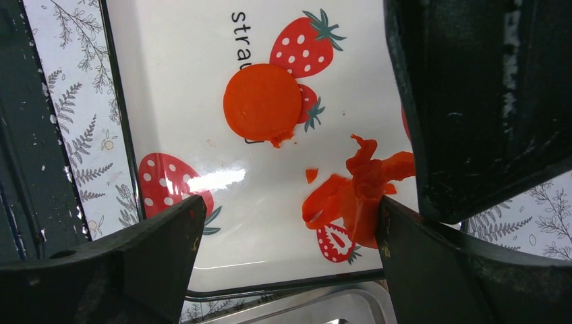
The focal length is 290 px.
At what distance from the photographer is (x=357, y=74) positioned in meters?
0.24

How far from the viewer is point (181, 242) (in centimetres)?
11.8

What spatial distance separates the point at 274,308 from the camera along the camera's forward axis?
0.26 m

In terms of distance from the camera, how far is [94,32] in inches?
9.49

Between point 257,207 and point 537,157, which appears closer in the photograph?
point 537,157

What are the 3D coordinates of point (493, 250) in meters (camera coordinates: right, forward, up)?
(0.055, 0.077, -0.023)

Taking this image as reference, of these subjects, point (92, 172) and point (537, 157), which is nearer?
point (537, 157)

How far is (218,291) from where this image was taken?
0.804 feet

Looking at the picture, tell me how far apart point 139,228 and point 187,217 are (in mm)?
27

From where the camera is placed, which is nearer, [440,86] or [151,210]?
[440,86]

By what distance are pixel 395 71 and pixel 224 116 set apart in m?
0.19

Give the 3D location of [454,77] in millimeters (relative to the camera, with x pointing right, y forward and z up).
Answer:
(43, 74, 22)

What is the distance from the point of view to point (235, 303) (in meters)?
0.26

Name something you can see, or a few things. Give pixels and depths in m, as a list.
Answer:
- ragged orange-red dough scrap (357, 192): 0.131 m

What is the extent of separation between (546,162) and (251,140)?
0.20 m

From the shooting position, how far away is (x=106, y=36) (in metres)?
0.24

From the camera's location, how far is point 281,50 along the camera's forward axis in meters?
0.24

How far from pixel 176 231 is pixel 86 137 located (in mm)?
195
